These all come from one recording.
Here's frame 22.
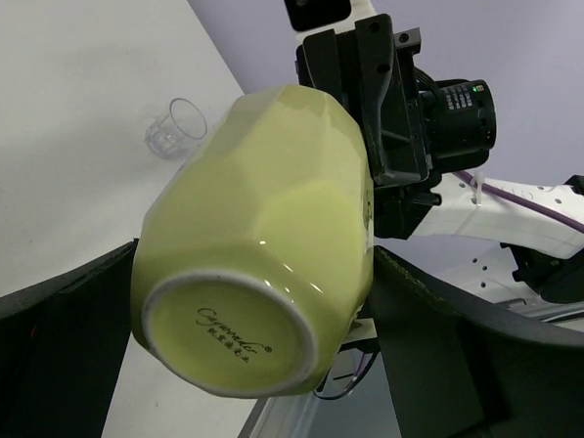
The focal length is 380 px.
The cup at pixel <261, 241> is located 6.1 cm from the end effector's fingertips.
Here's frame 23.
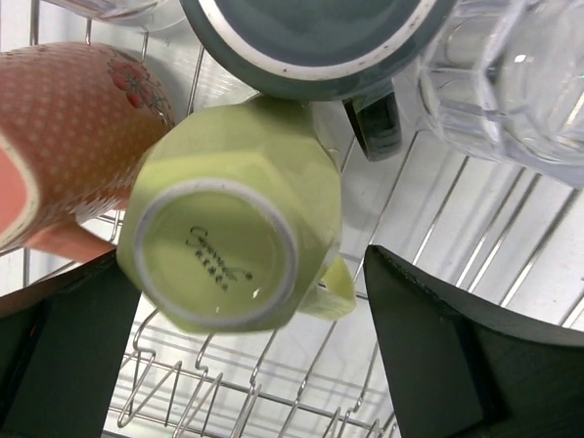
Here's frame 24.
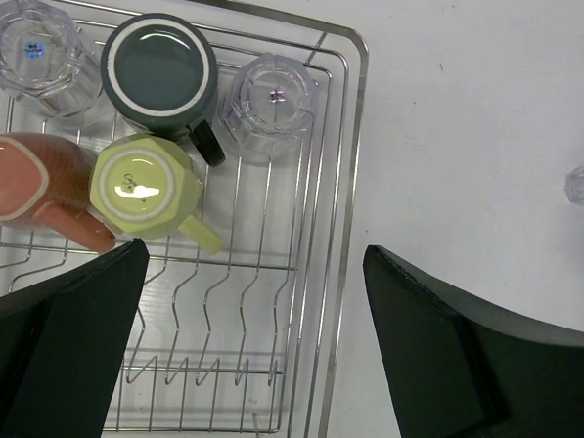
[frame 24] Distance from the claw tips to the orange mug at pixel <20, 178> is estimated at 18.2 cm.
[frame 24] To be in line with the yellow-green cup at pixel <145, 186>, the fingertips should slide 7.6 cm to the left.
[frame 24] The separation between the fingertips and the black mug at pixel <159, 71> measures 18.3 cm.
